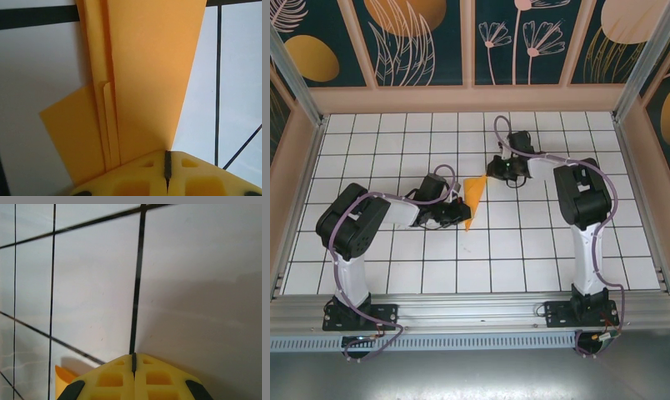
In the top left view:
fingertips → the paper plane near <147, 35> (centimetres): 5
